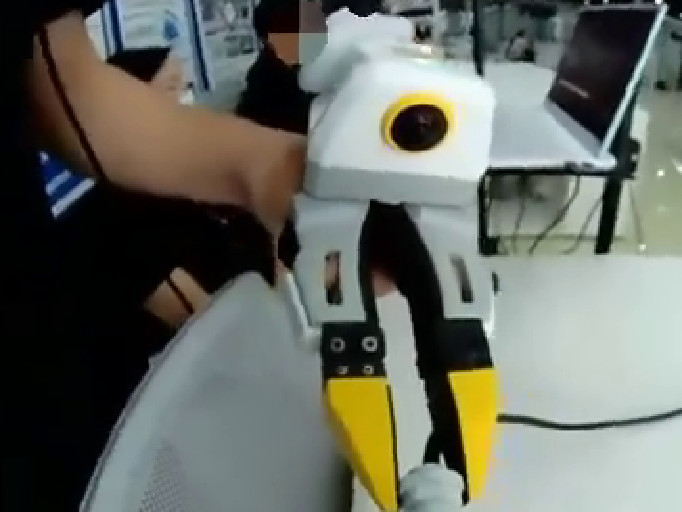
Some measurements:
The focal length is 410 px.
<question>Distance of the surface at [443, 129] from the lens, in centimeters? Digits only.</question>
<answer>14.8</answer>
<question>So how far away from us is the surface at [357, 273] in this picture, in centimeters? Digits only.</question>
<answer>15.9</answer>
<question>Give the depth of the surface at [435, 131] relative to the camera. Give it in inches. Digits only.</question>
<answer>5.9</answer>
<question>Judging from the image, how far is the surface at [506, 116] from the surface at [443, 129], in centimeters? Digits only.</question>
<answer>64.3</answer>
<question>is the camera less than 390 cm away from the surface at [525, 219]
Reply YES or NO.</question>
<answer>YES</answer>
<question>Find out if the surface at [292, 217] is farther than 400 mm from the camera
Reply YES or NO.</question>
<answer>NO</answer>
